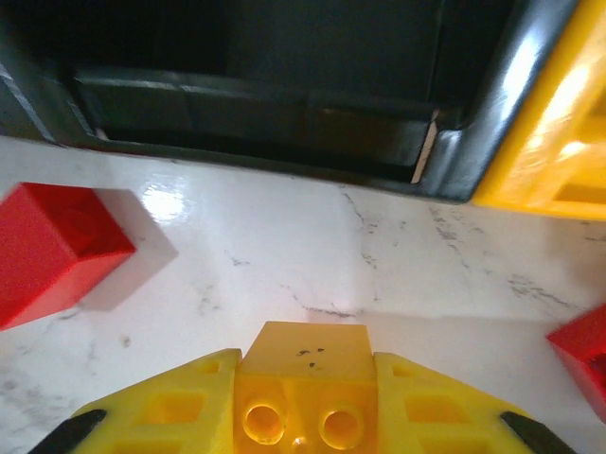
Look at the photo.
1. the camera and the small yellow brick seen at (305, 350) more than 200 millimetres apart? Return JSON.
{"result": false}
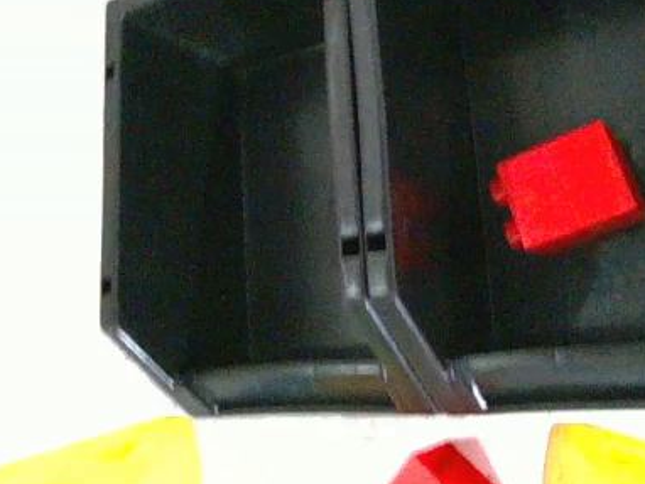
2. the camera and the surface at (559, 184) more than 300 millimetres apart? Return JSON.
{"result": false}
